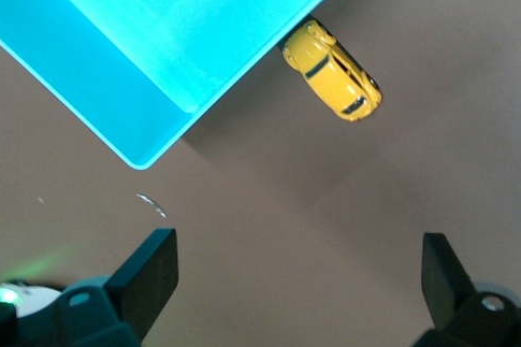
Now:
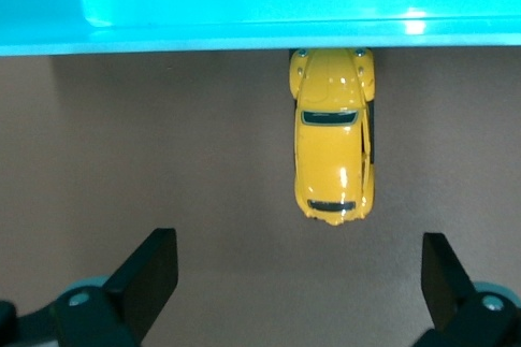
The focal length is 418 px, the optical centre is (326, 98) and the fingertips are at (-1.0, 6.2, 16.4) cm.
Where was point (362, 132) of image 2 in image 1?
[338, 61]
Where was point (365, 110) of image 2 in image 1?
[332, 49]
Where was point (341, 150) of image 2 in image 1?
[336, 77]
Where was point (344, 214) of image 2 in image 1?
[366, 104]
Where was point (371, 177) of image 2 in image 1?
[363, 77]
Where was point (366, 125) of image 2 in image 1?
[339, 55]
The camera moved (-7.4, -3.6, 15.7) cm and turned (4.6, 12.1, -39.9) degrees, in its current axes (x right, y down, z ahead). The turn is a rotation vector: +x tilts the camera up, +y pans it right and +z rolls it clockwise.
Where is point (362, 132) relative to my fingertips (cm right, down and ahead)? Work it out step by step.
Same point in image 1: (338, 61)
Lens distortion: small
Corrected for the turn = (338, 61) rotated by (-4.6, -12.1, 39.9) degrees = (266, 79)
Parallax in x = 266 - 362 = -96 px
Pixels from centre = 266 - 326 = -60 px
Depth = (focal length * move right - pixels from centre * move ahead) / parallax = (418 * (-7.4) - (-60) * 15.7) / (-96) = (-3093.2 - (-942)) / (-96) = -2151.2 / (-96) = 22.4 cm
Right of the camera = (x - centre x) * depth / focal length = (362 - 326) * 22.4 / 418 = 1.9 cm
Down from the camera = (y - centre y) * depth / focal length = (132 - 98) * 22.4 / 418 = 1.8 cm
From the fingertips = (right, down, depth) - fingertips = (1.9, 1.8, 22.4) - (-1.0, 6.2, 16.4) = (2.9, -4.4, 6.0) cm
Between the fingers? no
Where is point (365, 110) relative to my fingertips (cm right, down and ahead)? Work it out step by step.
Same point in image 1: (332, 49)
Lens distortion: small
Corrected for the turn = (332, 49) rotated by (-4.6, -12.1, 39.9) degrees = (269, 65)
Parallax in x = 269 - 365 = -96 px
Pixels from centre = 269 - 326 = -57 px
Depth = (focal length * move right - pixels from centre * move ahead) / parallax = (418 * (-7.4) - (-57) * 15.7) / (-96) = (-3093.2 - (-894.9)) / (-96) = -2198.3 / (-96) = 22.9 cm
Right of the camera = (x - centre x) * depth / focal length = (365 - 326) * 22.9 / 418 = 2.1 cm
Down from the camera = (y - centre y) * depth / focal length = (110 - 98) * 22.9 / 418 = 0.7 cm
From the fingertips = (right, down, depth) - fingertips = (2.1, 0.7, 22.9) - (-1.0, 6.2, 16.4) = (3.1, -5.5, 6.5) cm
Between the fingers? no
